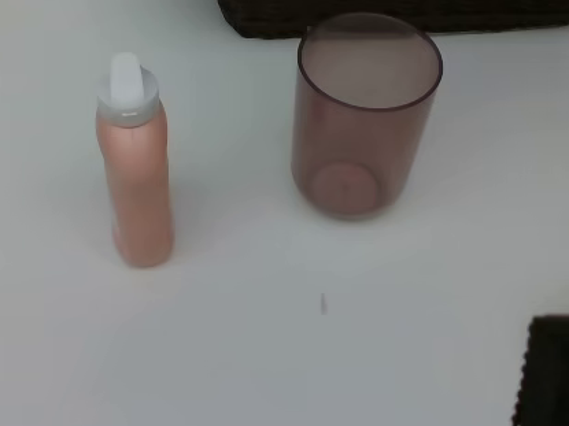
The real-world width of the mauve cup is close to six centimetres.
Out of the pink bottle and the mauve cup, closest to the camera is the pink bottle.
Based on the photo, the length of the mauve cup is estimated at eleven centimetres.
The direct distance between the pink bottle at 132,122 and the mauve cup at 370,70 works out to fourteen centimetres.
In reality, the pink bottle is three centimetres wide.
